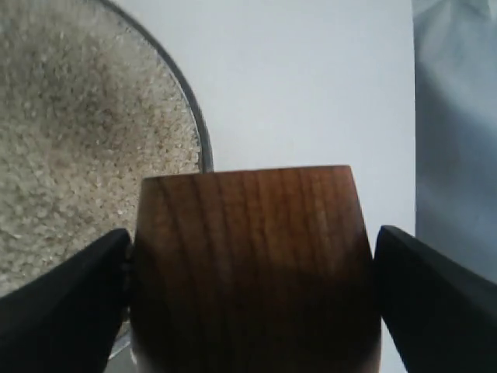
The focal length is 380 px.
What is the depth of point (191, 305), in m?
0.083
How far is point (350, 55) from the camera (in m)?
0.417
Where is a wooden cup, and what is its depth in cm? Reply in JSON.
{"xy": [252, 280], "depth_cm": 8.3}
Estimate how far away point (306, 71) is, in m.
0.372
